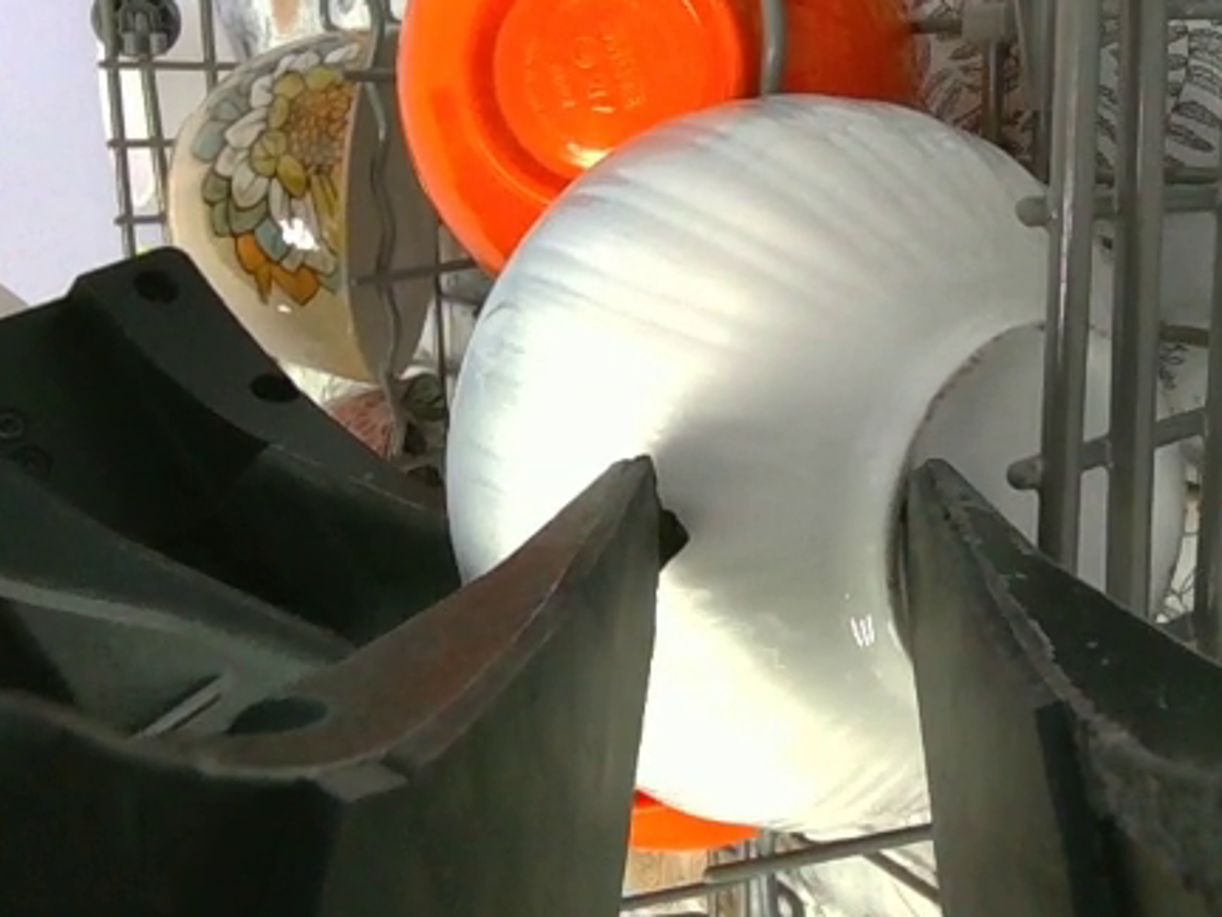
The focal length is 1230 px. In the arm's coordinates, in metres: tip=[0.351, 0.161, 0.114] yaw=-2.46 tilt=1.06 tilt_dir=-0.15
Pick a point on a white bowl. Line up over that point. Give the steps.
White bowl: at (708, 375)
Where the gripper would land: (826, 470)
Gap right in the picture ≈ -0.014 m
Gap up in the picture ≈ 0.011 m
Picture right, in the arm's axes = (cos(yaw), sin(yaw)) = (cos(-2.46), sin(-2.46)) = (-0.777, -0.630)
Picture up, in the arm's axes = (-sin(yaw), cos(yaw)) = (0.630, -0.777)
Move = gap right × picture right + gap up × picture up = -0.014 × (-0.777, -0.630) + 0.011 × (0.630, -0.777) = (0.018, 0.000) m
Goal = tip + move = (0.351, 0.161) + (0.018, 0.000) = (0.369, 0.161) m
Length of the move = √(0.018² + 0.000²) = 0.018 m
Already lined up (within 0.02 m)? 0.018 < 0.02, so yes
